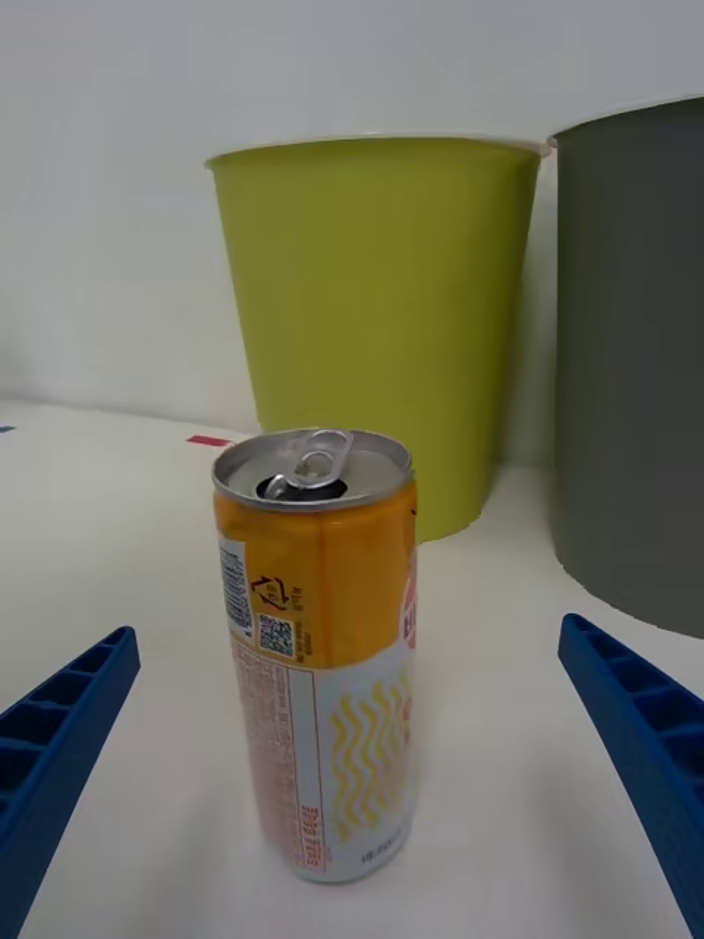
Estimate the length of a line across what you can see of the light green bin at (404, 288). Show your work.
True size ≈ 16.5 cm
Opposite edges: (238, 305), (506, 347)
Size in pixels = √((506 - 238)² + (347 - 305)²) = 271 px
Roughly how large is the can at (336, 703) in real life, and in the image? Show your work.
True size ≈ 13.8 cm
Opposite edges: (307, 430), (356, 878)
Size in pixels = √((356 - 307)² + (878 - 430)²) = 451 px
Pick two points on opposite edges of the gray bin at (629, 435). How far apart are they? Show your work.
True size ≈ 22.9 cm
Opposite edges: (629, 113), (629, 612)
Size in pixels = 612 - 113 = 499 px
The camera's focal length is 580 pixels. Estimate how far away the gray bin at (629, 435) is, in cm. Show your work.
Depth = focal length · true size / size in pixels = 580 · 22.9 / 499 = 26.6 cm
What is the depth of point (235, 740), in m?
0.233
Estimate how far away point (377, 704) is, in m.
0.152
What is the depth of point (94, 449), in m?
0.570
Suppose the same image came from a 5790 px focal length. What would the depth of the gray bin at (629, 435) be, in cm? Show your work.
Depth = focal length · true size / size in pixels = 5790 · 22.9 / 499 = 265.7 cm
